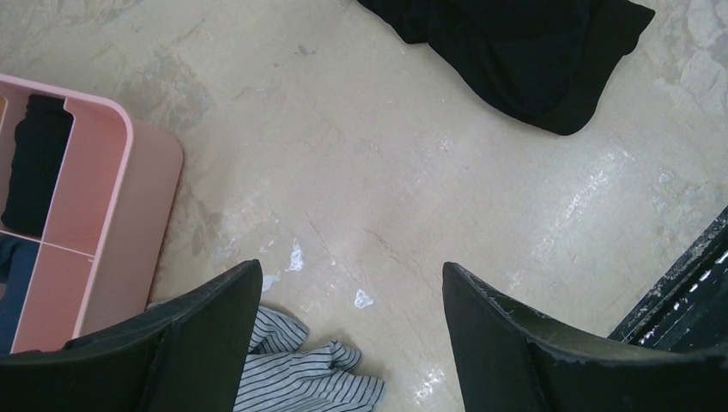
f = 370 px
What left-right shift would put the TCP in line with the cloth at <292, 382>?
(A) 56 mm to the right
(B) 56 mm to the left
(B) 56 mm to the left
how far do I still have to push forward to be even with the pink tray at <105, 276>
(A) 217 mm
(B) 35 mm
(C) 64 mm
(D) 118 mm
(C) 64 mm
How big is the sideways gap from the hand to the pink tray at <105, 276>, and which way?
(A) 190 mm to the left
(B) 190 mm to the right
(A) 190 mm to the left
Still short of the cloth at <292, 382> after the jaws advance 30 mm straight ahead?
(A) Yes
(B) No
(B) No
